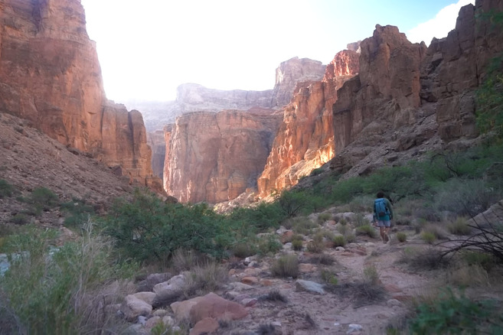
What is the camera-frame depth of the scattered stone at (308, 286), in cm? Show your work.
Edges: (295, 284), (324, 289)
Real size across the view ~ 39.5 cm
Size in pixels = sqrt((324 - 295)**2 + (289 - 284)**2) = 29 px
Focal length ~ 330 px
Depth = focal length * real size / size in pixels = 330 * 39.5 / 29 = 449.5 cm
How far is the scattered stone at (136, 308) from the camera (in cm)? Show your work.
Edges: (124, 306), (152, 306)
Real size across the view ~ 32.1 cm
Size in pixels = 152 - 124 = 28 px
Depth = focal length * real size / size in pixels = 330 * 32.1 / 28 = 378.3 cm
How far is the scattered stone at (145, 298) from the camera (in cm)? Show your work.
Edges: (133, 293), (153, 303)
Real size across the view ~ 28.4 cm
Size in pixels = sqrt((153 - 133)**2 + (303 - 293)**2) = 22 px
Depth = focal length * real size / size in pixels = 330 * 28.4 / 22 = 426.0 cm
